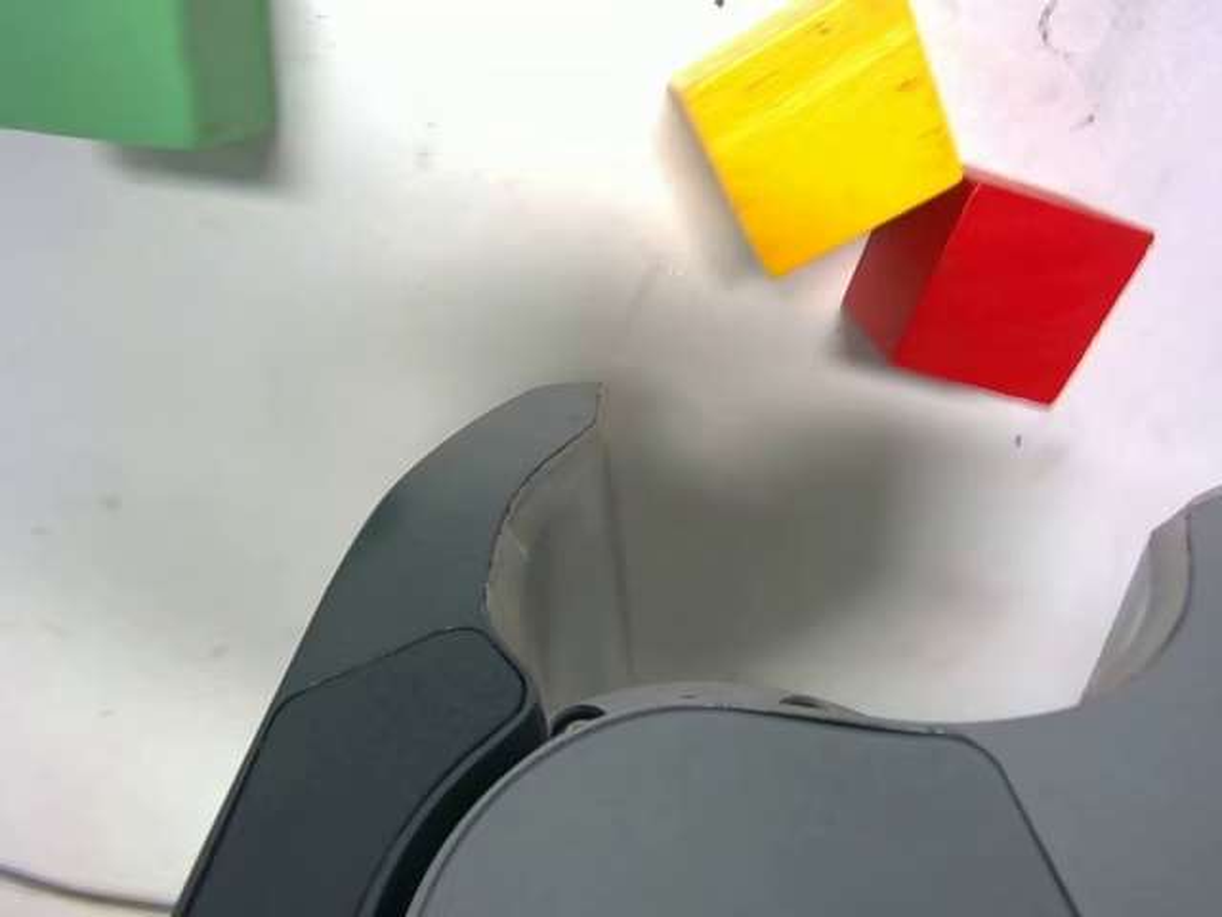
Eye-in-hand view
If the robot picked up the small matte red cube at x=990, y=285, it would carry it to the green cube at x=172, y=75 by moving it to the left in the frame.
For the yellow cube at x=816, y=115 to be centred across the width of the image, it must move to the left.
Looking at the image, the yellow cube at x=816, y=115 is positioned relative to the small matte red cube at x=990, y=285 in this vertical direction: up.
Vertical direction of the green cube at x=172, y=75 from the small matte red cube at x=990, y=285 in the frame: up
